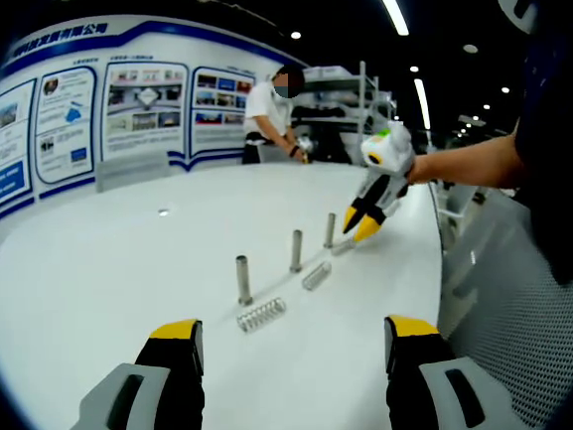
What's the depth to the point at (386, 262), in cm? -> about 30.9 centimeters
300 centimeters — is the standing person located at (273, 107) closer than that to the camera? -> yes
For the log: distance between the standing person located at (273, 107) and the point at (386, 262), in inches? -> about 55.4 inches
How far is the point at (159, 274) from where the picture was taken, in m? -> about 0.249 meters
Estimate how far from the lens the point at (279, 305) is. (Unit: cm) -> about 21.5 centimeters
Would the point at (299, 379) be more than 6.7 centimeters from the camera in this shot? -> yes
